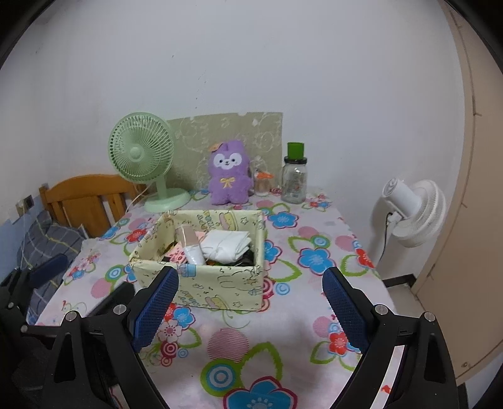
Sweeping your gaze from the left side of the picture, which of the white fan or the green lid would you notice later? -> the white fan
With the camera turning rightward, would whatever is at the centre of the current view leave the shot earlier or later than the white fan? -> earlier
